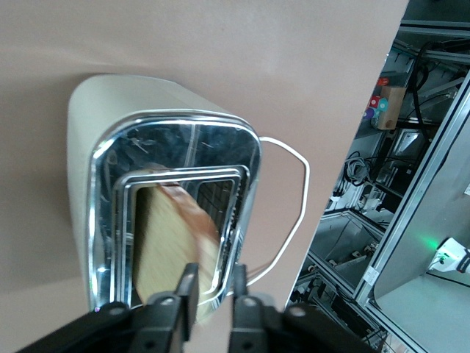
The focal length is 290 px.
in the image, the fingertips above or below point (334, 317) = Above.
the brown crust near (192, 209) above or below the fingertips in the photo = Above.
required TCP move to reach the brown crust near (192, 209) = 0.021m to the left, 0.031m up and 0.049m forward.
